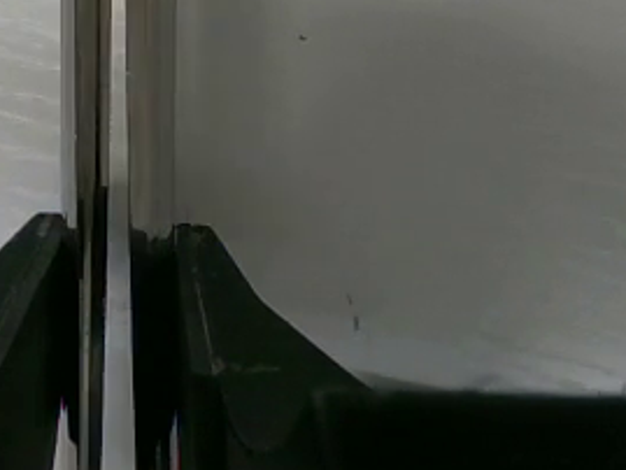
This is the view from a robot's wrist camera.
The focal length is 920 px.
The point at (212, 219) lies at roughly 15.3 cm from the camera.
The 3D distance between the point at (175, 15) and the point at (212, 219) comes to 3.5 cm.
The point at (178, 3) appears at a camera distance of 14.1 cm.
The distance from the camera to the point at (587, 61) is 14.3 cm.
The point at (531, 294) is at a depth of 15.7 cm.
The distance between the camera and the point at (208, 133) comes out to 14.8 cm.
